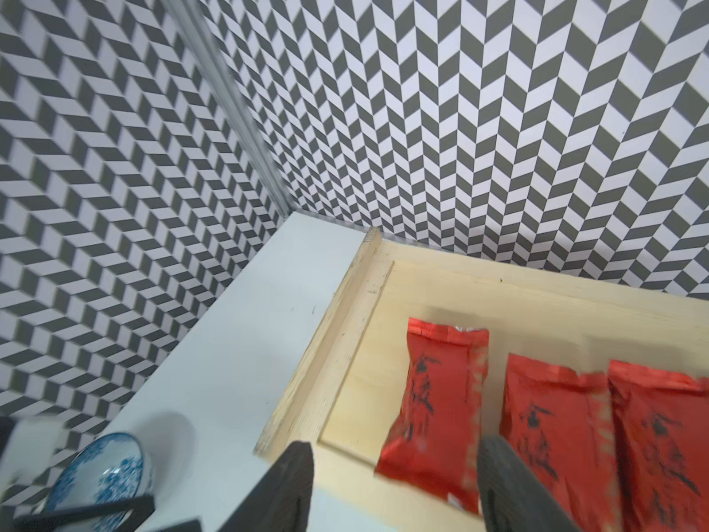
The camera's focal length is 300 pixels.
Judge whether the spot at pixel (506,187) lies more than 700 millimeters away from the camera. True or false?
false

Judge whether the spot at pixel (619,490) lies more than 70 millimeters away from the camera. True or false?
true

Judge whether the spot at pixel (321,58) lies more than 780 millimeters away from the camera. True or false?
false

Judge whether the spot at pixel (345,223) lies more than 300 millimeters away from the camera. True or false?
true

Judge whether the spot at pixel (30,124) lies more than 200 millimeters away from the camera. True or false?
true

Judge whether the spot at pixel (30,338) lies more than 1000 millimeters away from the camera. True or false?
false

